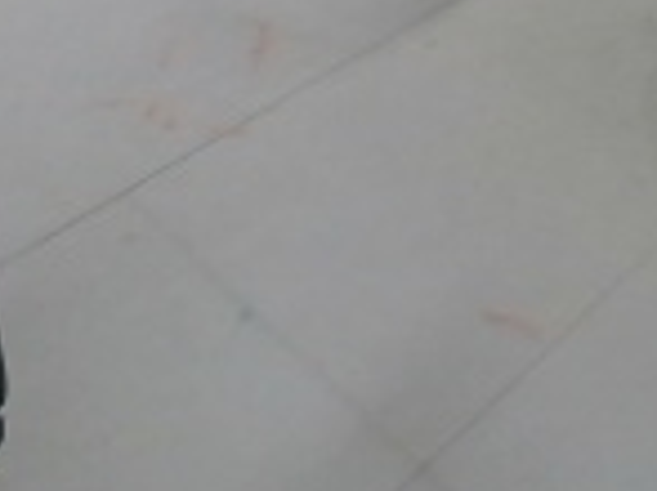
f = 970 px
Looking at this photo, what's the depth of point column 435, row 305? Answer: ~0.211 m
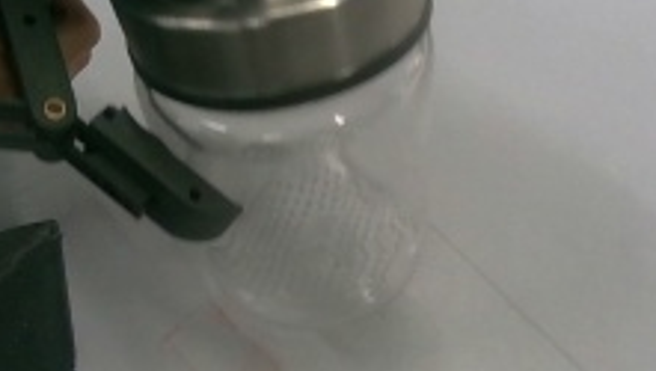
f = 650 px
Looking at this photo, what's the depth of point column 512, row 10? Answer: ~0.366 m
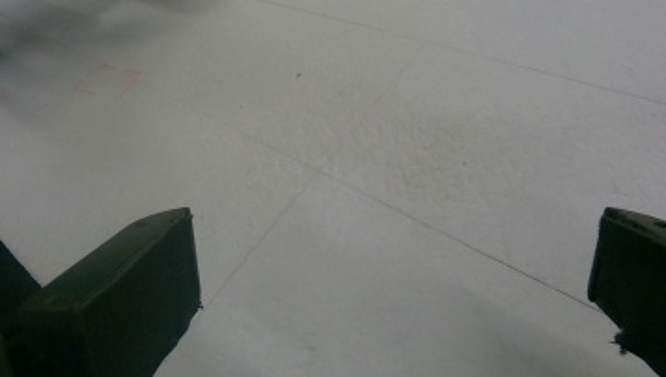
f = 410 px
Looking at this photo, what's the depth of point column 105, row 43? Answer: ~0.293 m
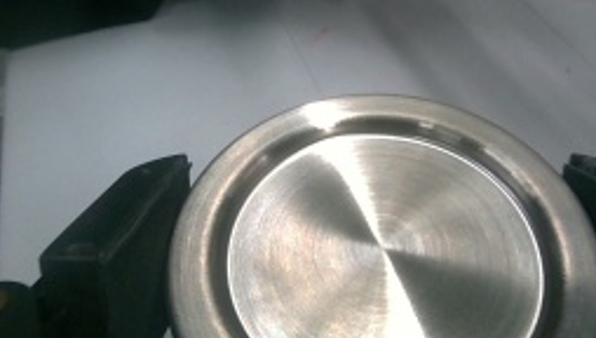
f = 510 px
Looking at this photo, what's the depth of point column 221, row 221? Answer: ~0.079 m
